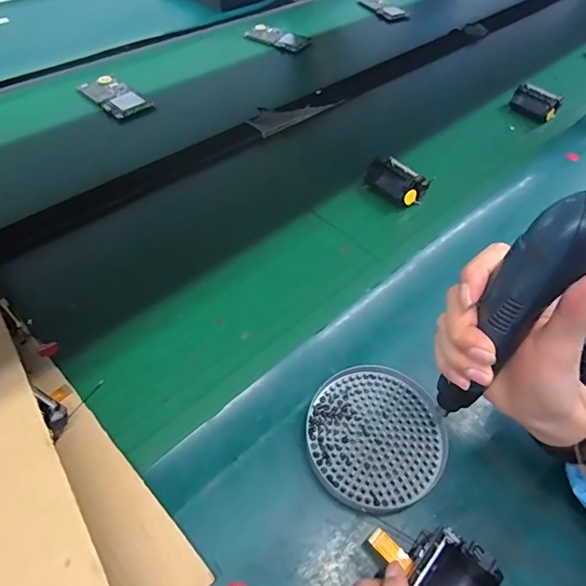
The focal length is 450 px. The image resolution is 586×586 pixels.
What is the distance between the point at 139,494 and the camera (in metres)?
0.345

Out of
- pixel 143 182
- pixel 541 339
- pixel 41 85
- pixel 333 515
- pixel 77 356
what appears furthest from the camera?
pixel 41 85

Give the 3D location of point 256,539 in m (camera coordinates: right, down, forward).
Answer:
(-0.026, 0.179, 0.334)

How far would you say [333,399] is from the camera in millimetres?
387

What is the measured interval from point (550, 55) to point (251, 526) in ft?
4.094

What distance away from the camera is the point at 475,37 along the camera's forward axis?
0.903 metres

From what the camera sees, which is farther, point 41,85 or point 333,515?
point 41,85

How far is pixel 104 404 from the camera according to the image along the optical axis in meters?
0.399

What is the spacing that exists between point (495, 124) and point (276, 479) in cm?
64.6

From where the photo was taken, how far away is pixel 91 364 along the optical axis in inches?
16.70

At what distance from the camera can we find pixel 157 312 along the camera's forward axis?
0.465 m

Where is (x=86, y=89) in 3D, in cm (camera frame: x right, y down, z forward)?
(-31.4, -31.1, 69.2)

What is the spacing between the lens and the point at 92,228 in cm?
54.9

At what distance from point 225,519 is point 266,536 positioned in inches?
1.31

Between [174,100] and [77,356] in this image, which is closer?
[77,356]

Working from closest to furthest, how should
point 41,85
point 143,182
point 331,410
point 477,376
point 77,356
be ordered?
point 477,376 < point 331,410 < point 77,356 < point 143,182 < point 41,85

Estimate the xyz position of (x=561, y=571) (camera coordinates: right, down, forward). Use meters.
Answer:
(0.201, 0.208, 0.330)

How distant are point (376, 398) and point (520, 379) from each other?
133 millimetres

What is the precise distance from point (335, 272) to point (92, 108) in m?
0.462

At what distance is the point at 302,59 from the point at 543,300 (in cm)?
96.2

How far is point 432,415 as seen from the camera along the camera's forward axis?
383 millimetres

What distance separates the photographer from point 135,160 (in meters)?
0.610
